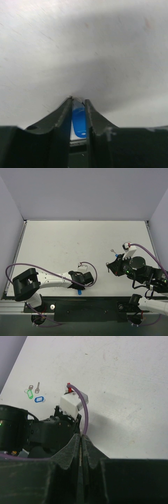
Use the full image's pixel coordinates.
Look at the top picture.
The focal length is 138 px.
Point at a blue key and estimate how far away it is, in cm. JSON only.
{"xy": [78, 119], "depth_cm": 14.8}
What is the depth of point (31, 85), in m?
0.15
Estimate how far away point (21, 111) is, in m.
0.16
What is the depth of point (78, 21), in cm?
12.3
